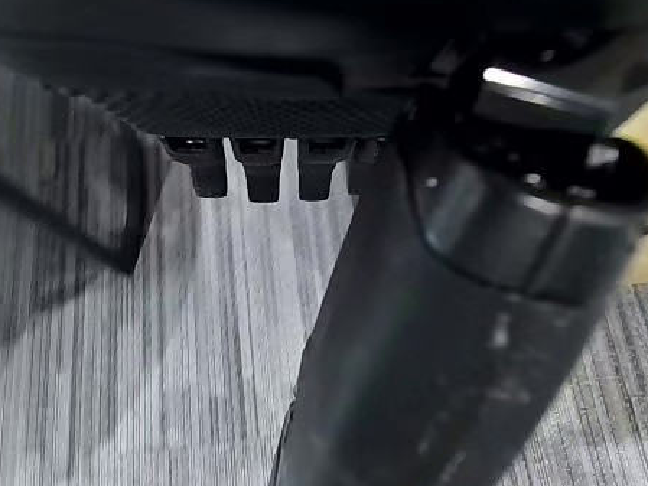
The actual distance between the surface at (541, 462) and the surface at (25, 482) is close to 26.1 inches.
Measured from the camera, the closer of the surface at (251, 91) and the surface at (6, 336) is the surface at (251, 91).
The picture puts the surface at (25, 482) at a depth of 21.9 inches.
Between the surface at (72, 416) and the surface at (456, 281), the object deeper in the scene is the surface at (72, 416).
The picture puts the surface at (541, 462) at a depth of 21.4 inches.
The range from the camera to the surface at (224, 333) is 23.8 inches.
